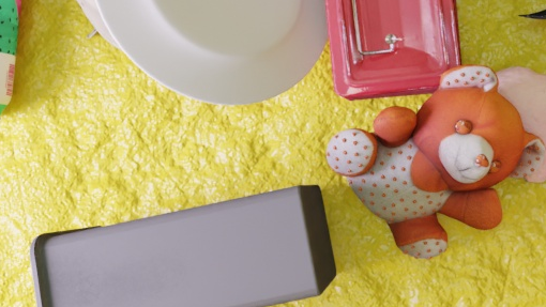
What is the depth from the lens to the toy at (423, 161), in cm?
89.3
